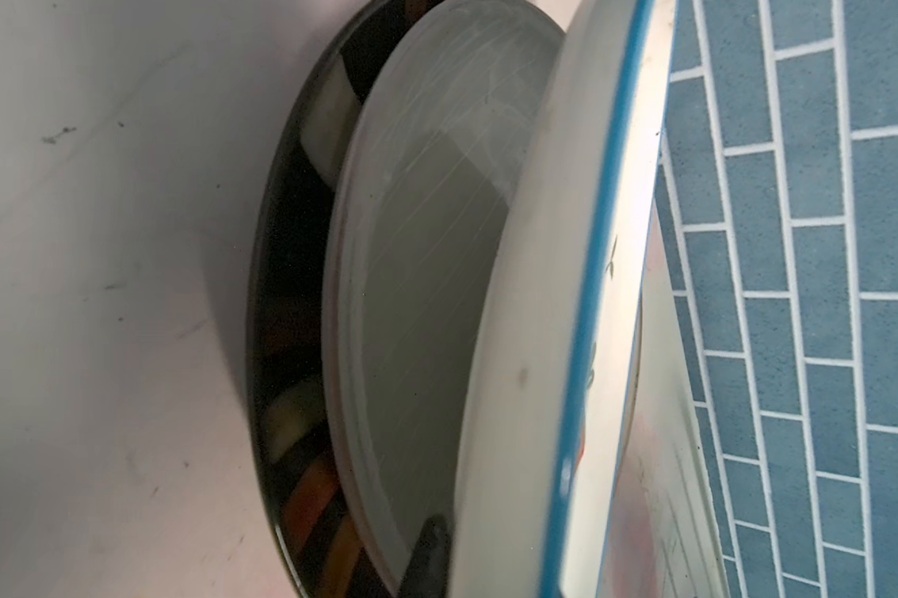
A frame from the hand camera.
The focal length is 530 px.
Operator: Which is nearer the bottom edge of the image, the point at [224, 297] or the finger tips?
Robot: the finger tips
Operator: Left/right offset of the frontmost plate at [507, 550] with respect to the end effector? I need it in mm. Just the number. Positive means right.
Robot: +4
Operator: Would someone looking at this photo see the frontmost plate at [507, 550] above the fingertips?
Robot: no
